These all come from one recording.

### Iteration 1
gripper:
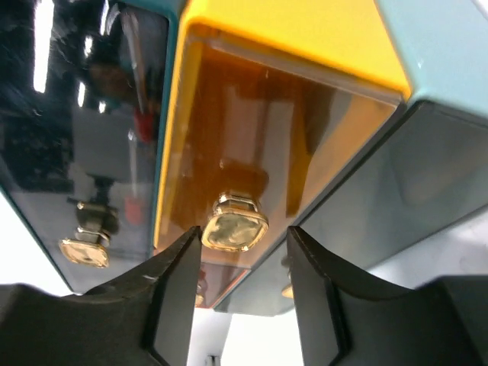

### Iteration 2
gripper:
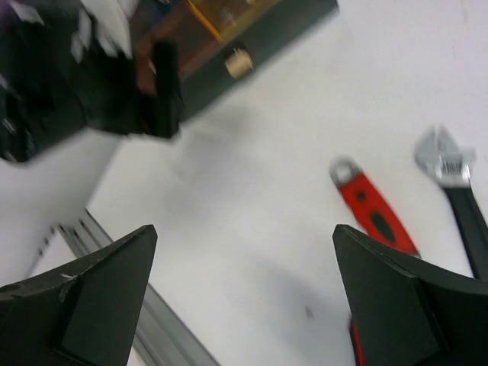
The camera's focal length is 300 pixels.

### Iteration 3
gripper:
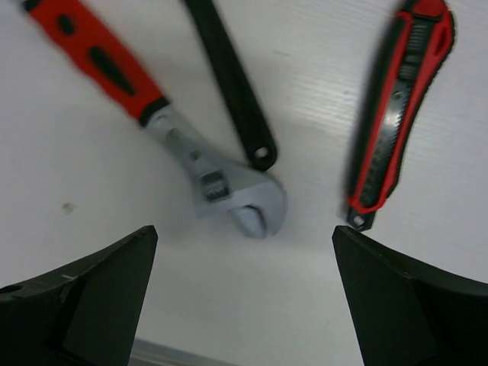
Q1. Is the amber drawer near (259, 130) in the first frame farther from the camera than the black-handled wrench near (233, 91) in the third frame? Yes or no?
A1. No

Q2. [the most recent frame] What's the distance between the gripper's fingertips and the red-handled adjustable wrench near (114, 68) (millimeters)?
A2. 142 mm

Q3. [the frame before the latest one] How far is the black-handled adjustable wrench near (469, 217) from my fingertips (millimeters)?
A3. 228 mm

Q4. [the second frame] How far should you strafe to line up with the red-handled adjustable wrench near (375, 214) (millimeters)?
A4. 132 mm to the right

